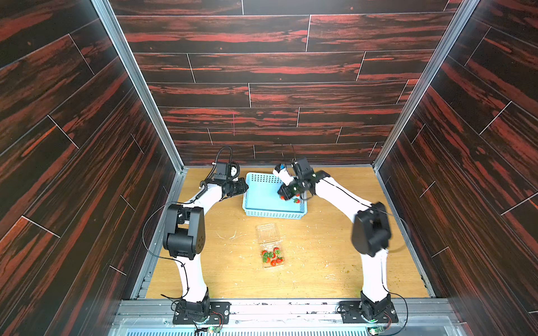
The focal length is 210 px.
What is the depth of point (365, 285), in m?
0.655
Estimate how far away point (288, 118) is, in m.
0.997
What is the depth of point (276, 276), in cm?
83.9
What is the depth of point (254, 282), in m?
0.827
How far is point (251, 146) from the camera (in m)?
1.133
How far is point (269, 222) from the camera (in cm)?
98.4
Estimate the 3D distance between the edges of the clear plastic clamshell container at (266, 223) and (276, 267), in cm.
20.5
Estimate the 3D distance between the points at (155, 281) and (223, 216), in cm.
38.1
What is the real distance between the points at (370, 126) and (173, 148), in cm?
105.8
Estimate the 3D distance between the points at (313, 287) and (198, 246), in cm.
51.1
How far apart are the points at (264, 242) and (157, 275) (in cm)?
45.8
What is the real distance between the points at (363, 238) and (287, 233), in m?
0.457
